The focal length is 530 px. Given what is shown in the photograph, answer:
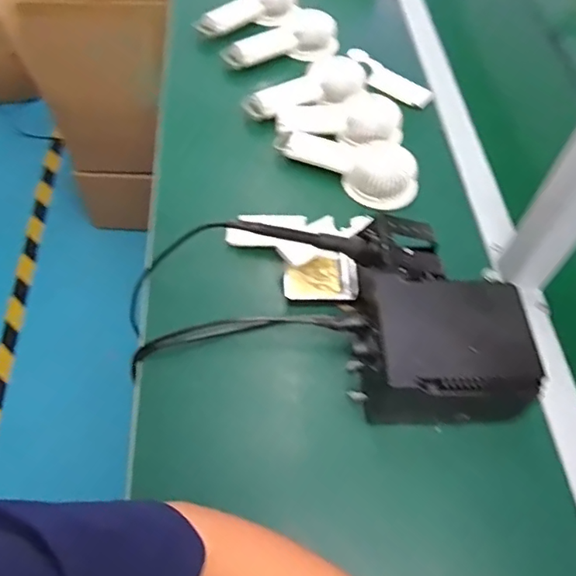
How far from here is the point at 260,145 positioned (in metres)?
0.713

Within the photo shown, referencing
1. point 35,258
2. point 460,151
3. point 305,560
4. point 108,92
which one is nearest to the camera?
point 305,560

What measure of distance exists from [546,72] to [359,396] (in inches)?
39.99

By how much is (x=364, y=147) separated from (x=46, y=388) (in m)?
1.047

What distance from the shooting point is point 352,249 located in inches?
20.57

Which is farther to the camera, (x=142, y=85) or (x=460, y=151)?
(x=142, y=85)

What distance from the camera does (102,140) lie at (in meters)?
1.404

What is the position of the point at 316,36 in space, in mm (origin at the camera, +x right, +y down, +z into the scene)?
(43, -386, 807)

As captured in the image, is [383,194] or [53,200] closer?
[383,194]

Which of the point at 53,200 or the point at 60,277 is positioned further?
the point at 53,200

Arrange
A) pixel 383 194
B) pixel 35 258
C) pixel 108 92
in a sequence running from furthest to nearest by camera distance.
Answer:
pixel 35 258
pixel 108 92
pixel 383 194

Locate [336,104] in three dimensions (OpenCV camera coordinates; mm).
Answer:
(66, -248, 712)

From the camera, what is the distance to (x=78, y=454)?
1273mm

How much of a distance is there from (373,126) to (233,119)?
0.633 ft

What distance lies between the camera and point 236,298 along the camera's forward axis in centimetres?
62.4

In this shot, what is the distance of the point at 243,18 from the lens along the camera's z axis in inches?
32.92

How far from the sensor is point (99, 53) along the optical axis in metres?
1.222

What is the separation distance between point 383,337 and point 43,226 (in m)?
1.360

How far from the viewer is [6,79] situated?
1648 millimetres

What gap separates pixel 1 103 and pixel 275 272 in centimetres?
157.5

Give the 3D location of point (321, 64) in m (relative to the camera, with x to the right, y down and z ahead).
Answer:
(0.048, -0.315, 0.745)

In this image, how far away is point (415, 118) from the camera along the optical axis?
756 mm

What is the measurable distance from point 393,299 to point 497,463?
0.182 m
